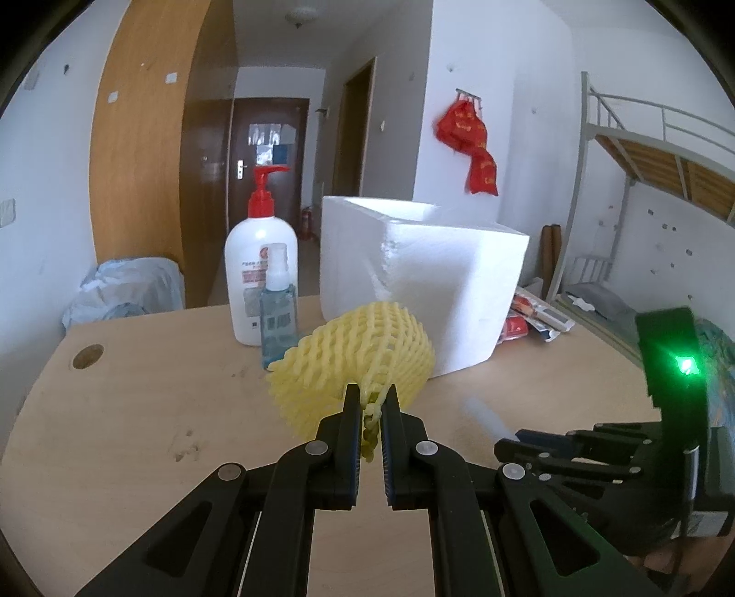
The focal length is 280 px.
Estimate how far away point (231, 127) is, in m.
2.68
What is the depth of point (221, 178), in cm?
247.7
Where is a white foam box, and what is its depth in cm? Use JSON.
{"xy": [450, 264], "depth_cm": 21.9}
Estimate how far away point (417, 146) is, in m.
1.33
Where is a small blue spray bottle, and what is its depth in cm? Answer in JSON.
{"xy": [279, 330], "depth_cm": 25.6}
